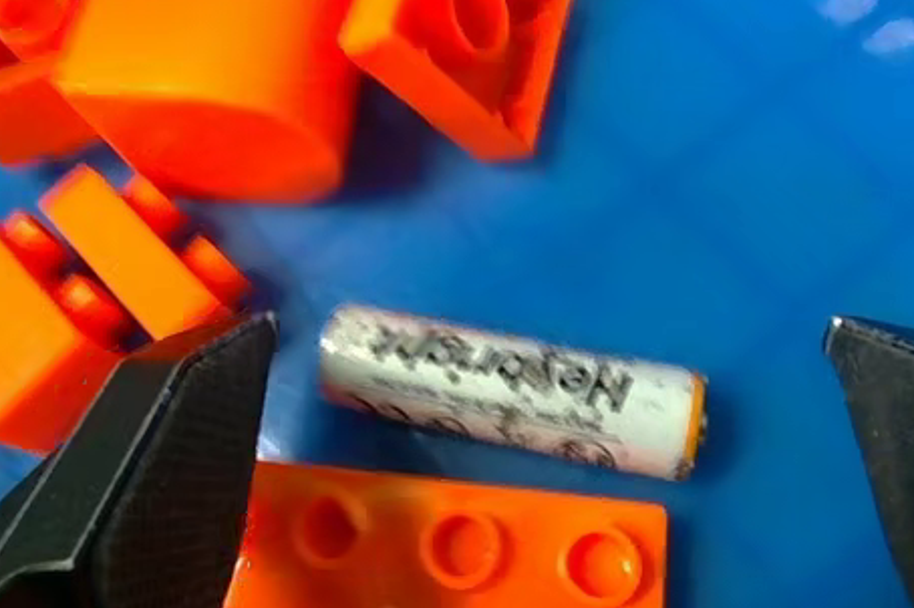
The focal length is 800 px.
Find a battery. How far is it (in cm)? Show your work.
Position in the image: (582, 407)
Edges: (321, 354), (703, 429)
Span in the image = √((703 − 321)² + (429 − 354)²) = 389 px
Actual span ≈ 4.8 cm
Distance = focal length × actual span / span in the image = 800 × 4.8 / 389 = 9.9 cm
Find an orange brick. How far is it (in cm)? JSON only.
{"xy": [455, 21], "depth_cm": 11.0}
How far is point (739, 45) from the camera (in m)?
0.126
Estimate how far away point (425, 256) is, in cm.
11.7
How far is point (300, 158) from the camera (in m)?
0.110
